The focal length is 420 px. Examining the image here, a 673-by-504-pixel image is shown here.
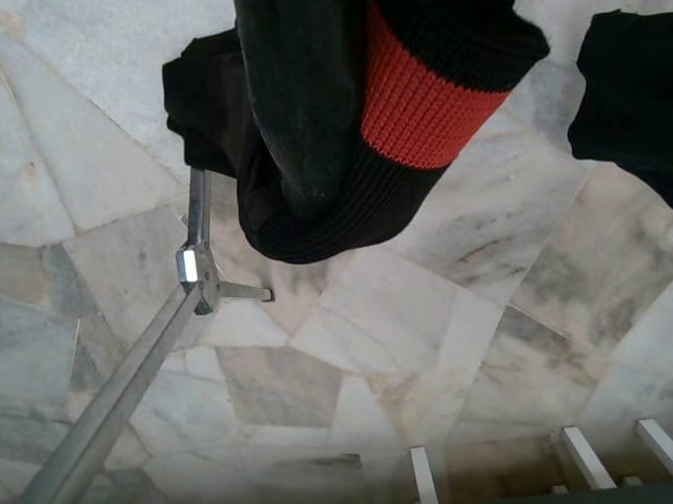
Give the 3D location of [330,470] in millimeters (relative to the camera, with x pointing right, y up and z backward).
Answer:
(-15, -567, -1093)

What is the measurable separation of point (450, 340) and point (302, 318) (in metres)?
0.324

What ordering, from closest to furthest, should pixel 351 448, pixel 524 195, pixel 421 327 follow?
pixel 524 195
pixel 421 327
pixel 351 448

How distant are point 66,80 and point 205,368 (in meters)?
0.603

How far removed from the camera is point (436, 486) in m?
1.138

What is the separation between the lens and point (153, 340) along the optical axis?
322mm

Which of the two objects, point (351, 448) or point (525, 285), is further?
point (351, 448)

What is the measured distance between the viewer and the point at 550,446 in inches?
42.38

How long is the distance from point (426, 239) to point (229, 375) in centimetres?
52.5

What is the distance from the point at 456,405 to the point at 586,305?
36.8cm

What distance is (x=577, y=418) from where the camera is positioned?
1034mm

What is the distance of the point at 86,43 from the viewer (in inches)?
24.17

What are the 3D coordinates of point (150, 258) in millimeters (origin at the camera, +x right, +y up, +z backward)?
(-350, -9, -794)

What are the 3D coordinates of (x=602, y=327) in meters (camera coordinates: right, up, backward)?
(0.576, -0.160, -0.910)

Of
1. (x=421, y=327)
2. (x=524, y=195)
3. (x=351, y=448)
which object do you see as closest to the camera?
(x=524, y=195)

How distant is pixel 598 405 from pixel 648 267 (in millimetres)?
385

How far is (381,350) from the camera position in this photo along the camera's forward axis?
919 millimetres

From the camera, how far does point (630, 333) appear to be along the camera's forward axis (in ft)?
3.018

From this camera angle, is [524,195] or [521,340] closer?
[524,195]

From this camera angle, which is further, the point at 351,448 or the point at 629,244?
the point at 351,448

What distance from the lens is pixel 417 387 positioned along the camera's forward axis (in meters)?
0.972

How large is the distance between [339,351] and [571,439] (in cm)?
61.8

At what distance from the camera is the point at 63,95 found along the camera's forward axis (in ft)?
2.117
